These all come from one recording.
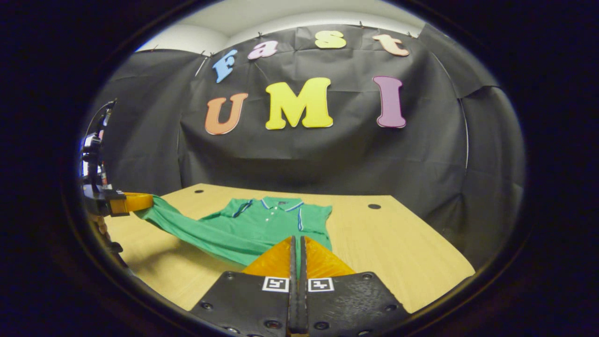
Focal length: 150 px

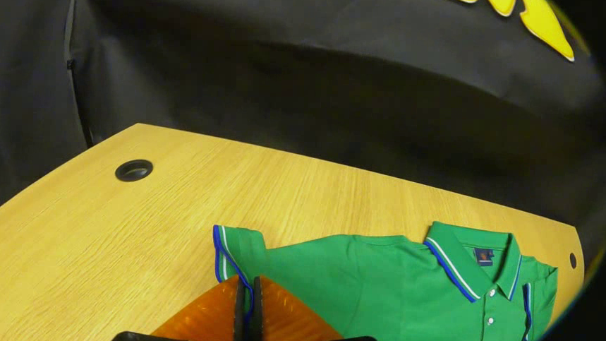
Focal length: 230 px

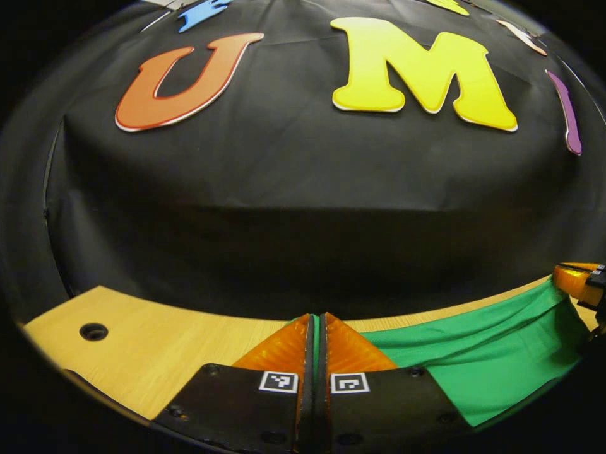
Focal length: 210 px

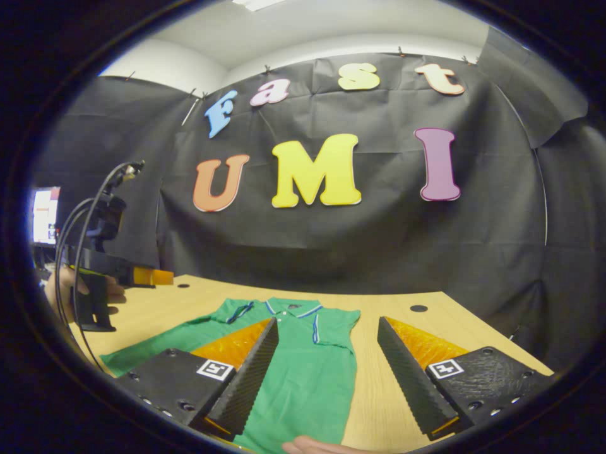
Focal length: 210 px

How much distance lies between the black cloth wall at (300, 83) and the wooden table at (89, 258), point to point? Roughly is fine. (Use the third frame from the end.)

~37 cm

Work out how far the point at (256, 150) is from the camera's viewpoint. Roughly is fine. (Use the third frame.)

~26 cm

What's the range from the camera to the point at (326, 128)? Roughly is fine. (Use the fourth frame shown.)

~73 cm

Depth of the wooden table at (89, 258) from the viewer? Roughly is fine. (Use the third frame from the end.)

~12 cm

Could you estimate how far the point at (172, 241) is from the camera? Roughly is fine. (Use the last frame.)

~93 cm

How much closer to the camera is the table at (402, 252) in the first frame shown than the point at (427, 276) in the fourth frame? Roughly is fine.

35 cm

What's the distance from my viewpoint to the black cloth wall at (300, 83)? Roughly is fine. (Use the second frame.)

~33 cm

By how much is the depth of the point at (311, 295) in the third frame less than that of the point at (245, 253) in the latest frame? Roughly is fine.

52 cm

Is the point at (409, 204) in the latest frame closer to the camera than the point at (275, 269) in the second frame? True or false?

false

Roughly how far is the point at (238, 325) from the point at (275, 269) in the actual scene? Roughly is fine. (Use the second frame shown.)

~9 cm

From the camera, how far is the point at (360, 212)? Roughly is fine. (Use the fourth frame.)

~66 cm

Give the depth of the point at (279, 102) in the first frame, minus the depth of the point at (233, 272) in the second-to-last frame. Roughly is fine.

40 cm

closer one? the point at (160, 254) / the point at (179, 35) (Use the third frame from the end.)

the point at (160, 254)

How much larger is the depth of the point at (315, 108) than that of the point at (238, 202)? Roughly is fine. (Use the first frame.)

~10 cm

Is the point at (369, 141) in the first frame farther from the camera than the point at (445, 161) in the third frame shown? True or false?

true

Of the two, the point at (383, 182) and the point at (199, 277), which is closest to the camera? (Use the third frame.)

the point at (383, 182)

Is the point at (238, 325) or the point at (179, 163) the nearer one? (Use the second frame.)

the point at (238, 325)

